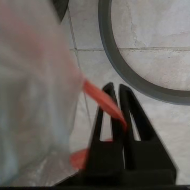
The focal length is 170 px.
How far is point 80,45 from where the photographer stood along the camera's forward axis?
25.3 cm

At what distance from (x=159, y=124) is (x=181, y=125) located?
40 mm

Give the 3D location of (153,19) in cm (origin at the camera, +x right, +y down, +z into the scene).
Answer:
(7.4, -9.5, 21.0)

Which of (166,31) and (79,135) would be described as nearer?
(166,31)

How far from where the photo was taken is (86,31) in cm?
23.8

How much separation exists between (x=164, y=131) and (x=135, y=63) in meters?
0.159

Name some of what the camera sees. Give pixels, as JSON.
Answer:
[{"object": "bag", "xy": [0, 92]}]

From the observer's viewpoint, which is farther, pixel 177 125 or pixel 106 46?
pixel 177 125

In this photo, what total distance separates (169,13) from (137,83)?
0.344 feet

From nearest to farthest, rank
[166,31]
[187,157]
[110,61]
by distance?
[166,31]
[110,61]
[187,157]

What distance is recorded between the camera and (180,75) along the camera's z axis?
9.78 inches

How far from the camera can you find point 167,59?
0.782ft

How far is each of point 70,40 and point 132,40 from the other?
88mm

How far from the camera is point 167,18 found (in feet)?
0.675

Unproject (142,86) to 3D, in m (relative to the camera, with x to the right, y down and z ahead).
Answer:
(0.074, -0.014, 0.266)

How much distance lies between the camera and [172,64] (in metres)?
0.241

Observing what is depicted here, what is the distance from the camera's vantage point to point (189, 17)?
7.87 inches

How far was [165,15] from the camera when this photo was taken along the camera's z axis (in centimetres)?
20.4
